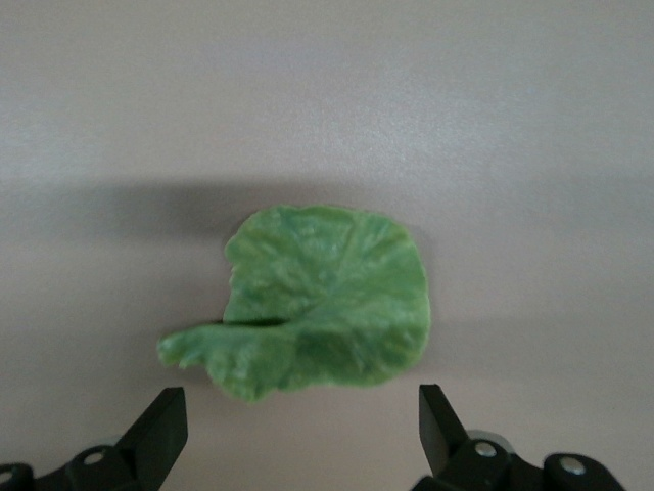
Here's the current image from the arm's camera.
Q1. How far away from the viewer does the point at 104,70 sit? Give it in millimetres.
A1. The camera's distance to the point at 104,70 comes out to 192 millimetres.

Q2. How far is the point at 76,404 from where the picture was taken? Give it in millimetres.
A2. The point at 76,404 lies at roughly 221 millimetres from the camera.

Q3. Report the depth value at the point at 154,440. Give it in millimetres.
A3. The point at 154,440 lies at roughly 123 millimetres from the camera.

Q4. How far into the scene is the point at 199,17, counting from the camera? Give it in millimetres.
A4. From the viewpoint of this photo, the point at 199,17 is 189 millimetres away.

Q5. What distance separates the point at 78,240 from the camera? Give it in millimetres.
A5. Seen from the camera, the point at 78,240 lies at a depth of 206 millimetres.

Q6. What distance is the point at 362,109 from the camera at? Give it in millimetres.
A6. Seen from the camera, the point at 362,109 lies at a depth of 198 millimetres.

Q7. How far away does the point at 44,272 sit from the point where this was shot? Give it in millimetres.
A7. The distance from the camera to the point at 44,272 is 208 millimetres.

